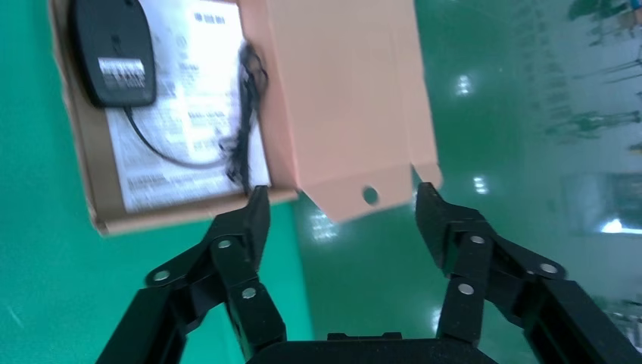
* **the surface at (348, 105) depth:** 38.7 cm.
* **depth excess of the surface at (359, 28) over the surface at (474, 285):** 31.5 cm.
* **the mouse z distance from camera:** 28.0 cm.
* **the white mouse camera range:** No white mouse in this image.
